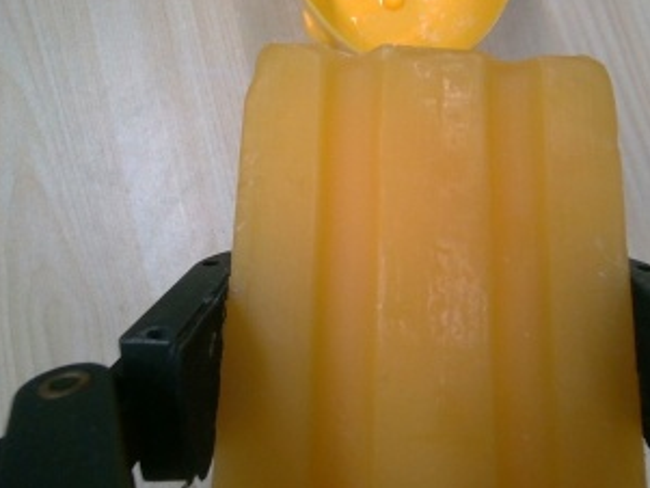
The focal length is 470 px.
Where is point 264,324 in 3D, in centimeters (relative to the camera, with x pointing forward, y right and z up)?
(7.8, -1.0, -1.3)

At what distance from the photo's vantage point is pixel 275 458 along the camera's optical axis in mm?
75

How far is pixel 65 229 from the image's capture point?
0.618 ft

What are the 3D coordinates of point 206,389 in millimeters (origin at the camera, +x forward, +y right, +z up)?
(74, -18, -22)

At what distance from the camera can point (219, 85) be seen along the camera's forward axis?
0.631 feet

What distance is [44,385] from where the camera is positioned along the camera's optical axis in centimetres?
6.6

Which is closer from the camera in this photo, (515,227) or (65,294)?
(515,227)

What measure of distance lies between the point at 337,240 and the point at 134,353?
34mm

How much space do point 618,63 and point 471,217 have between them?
0.522ft

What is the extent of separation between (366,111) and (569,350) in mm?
53

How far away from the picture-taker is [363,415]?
7.4 cm

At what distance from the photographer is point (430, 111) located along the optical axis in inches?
3.17

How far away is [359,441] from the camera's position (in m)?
0.073

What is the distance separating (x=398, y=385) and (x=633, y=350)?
0.040 metres

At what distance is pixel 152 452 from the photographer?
7.0 centimetres

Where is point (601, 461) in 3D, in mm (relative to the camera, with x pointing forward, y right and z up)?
(70, 44, -34)

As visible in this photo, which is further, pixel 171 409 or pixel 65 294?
pixel 65 294

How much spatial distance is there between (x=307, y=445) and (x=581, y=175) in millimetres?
64

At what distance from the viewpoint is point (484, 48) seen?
7.38 inches

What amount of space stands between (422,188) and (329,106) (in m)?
0.023

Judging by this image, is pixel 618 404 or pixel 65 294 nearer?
pixel 618 404
